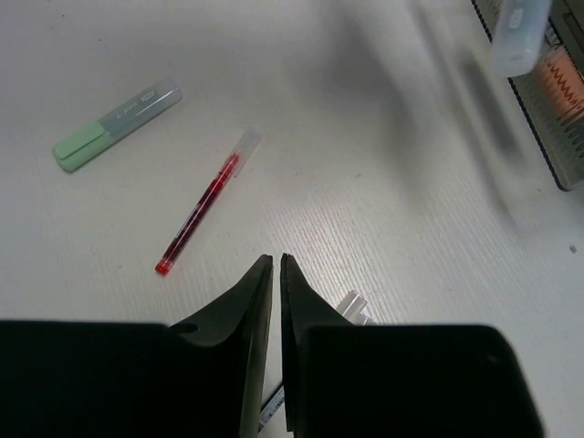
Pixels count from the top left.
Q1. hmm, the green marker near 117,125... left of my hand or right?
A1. left

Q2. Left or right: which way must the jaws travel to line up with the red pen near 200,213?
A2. left

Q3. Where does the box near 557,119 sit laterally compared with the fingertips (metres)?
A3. right 0.198 metres

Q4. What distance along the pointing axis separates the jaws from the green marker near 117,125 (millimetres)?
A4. 172 millimetres

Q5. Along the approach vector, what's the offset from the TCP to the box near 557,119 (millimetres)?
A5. 141 millimetres

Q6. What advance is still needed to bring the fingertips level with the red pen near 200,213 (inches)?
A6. 4.1 inches

